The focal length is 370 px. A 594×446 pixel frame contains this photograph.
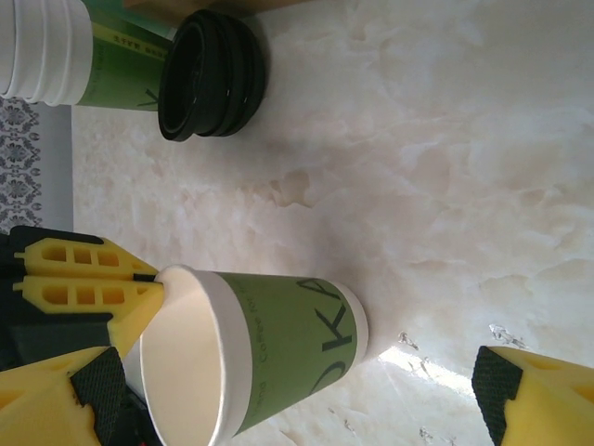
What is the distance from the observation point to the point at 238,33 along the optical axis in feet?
0.828

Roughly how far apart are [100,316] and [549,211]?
0.203 meters

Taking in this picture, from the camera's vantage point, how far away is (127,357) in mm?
491

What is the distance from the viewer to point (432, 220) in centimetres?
19.8

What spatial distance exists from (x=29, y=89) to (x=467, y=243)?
312mm

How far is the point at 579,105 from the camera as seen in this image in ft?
0.497

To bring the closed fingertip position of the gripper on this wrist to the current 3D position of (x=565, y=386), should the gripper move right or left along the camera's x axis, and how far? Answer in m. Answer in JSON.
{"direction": "right", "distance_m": 0.051}

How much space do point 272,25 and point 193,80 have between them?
7.8 cm

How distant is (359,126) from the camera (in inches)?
8.87

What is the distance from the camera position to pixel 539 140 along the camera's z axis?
0.162 metres

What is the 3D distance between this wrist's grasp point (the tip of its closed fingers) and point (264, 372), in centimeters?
6.7

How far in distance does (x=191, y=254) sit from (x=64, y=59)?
19.2cm

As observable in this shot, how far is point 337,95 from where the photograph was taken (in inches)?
9.26

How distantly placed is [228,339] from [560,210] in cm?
15.2

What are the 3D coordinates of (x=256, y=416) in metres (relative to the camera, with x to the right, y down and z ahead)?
(-0.018, 0.082, 0.157)

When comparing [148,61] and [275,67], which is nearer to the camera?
[275,67]

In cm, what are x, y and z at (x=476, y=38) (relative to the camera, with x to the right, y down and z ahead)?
(8.8, -9.2, 17.7)

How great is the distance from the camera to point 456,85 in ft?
0.606

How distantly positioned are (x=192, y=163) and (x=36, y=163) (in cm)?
43.8

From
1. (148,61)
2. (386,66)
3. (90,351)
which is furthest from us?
(148,61)

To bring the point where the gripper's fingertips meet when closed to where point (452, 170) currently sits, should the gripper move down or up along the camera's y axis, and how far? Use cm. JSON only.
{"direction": "up", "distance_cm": 6.5}

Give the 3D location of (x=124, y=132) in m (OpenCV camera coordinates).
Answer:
(-0.218, -0.120, 0.459)

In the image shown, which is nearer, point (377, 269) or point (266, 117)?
point (377, 269)

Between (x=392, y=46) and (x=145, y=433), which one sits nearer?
(x=392, y=46)

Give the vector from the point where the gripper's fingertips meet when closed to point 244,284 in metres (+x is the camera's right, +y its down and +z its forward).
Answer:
(-0.025, -0.008, 0.078)

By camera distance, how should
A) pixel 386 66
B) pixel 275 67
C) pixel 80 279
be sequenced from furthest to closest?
pixel 275 67, pixel 386 66, pixel 80 279

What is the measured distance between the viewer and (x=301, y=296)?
19.0 cm
